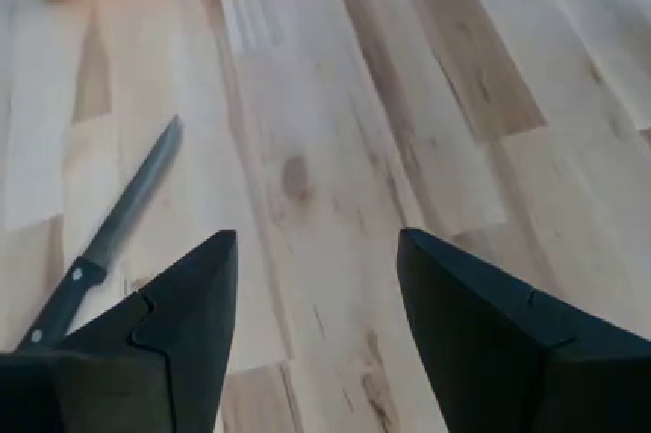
**Question:** Moving forward 100 millimetres along where it's aimed, does the hand stay short of the black-handled knife? (yes/no)
**Answer:** Yes

**Question:** how much to nudge the hand left or right for the black-handled knife
Answer in mm. No need to be exact. Don't use digits.
**Answer:** Left by one hundred twenty-six millimetres

